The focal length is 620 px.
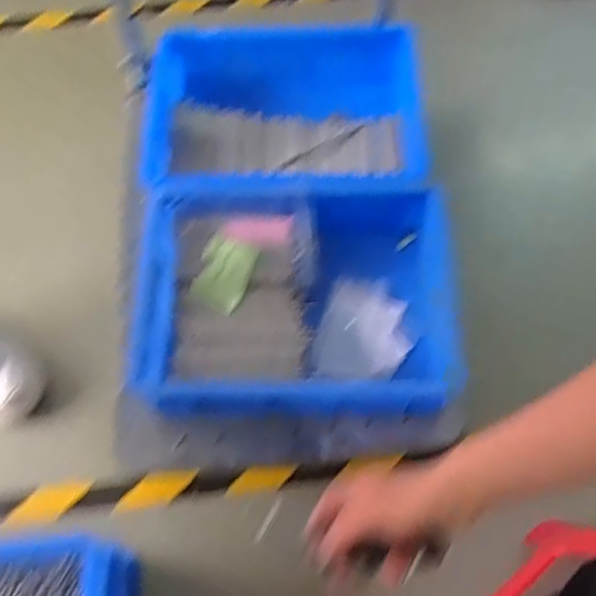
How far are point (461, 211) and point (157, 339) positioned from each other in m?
1.267

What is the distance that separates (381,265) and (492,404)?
1040 millimetres

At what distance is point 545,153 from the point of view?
5.240 ft

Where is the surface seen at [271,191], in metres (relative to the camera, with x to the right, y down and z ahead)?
(-0.035, -0.142, 0.827)

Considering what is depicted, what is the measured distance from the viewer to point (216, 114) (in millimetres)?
941

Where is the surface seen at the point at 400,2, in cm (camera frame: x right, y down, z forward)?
(21.6, -62.2, 130.3)

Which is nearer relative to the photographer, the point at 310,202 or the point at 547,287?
the point at 310,202

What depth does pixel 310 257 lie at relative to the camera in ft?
2.798

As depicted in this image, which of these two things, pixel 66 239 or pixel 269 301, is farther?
pixel 66 239

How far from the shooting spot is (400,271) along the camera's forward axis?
941 millimetres

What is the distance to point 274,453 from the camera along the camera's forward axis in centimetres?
80.8

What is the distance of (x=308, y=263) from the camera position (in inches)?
33.78

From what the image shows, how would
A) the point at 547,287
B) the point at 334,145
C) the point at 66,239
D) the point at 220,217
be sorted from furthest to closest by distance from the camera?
the point at 547,287, the point at 66,239, the point at 334,145, the point at 220,217

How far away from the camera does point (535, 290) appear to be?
2009mm

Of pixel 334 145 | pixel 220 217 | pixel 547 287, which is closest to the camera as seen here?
pixel 220 217

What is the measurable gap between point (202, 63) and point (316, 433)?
604mm

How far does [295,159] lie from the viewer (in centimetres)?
93.2

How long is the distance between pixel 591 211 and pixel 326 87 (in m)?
1.083

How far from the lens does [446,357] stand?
0.758m

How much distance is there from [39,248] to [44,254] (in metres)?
0.012

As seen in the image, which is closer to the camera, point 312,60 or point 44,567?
point 44,567

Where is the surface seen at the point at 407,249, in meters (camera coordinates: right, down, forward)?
(0.164, -0.072, 0.921)

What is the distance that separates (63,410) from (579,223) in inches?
58.22
